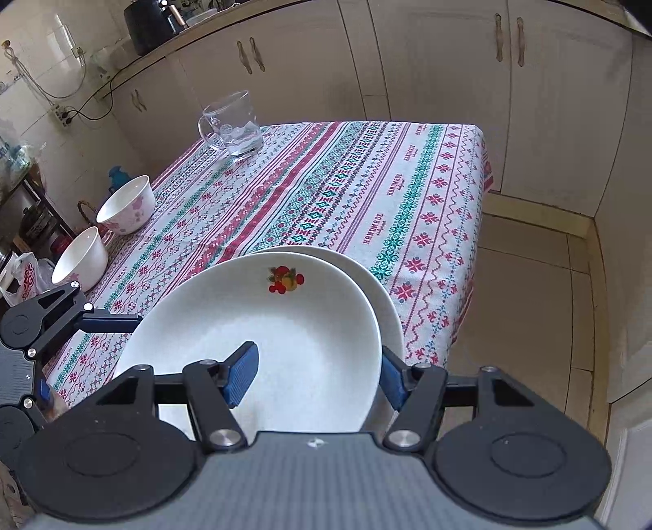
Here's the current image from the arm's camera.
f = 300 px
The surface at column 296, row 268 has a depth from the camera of 18 cm.
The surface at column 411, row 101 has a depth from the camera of 77 cm.
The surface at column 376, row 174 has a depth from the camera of 33 cm.
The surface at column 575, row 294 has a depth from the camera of 67 cm.
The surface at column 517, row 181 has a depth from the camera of 78 cm.
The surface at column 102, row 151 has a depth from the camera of 139 cm.
